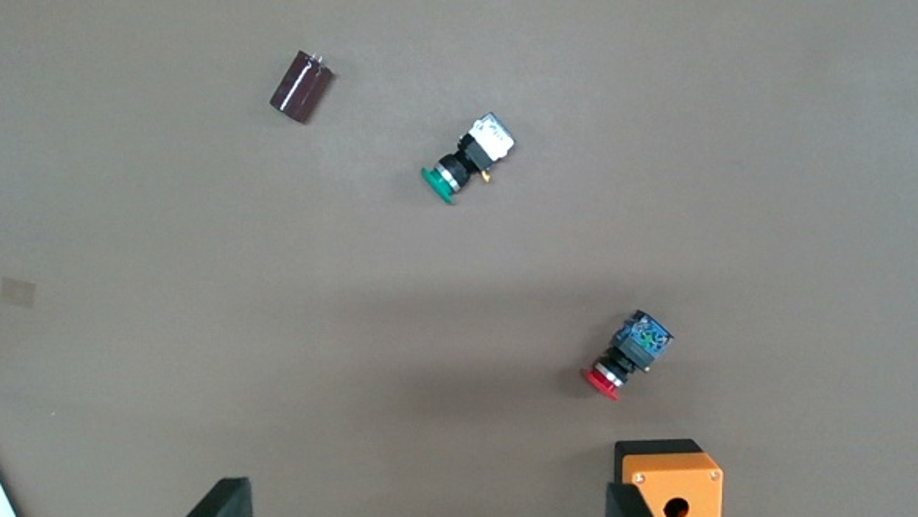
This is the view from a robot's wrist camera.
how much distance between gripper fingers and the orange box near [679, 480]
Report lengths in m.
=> 0.401 m
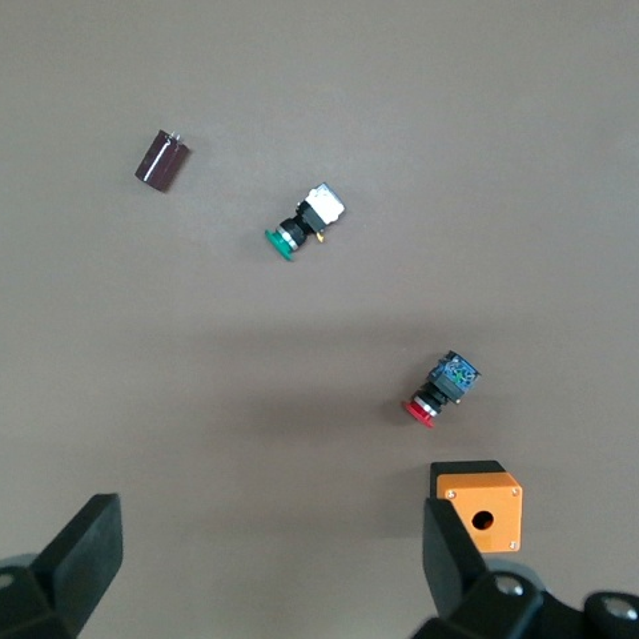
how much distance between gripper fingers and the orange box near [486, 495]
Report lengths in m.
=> 0.403 m
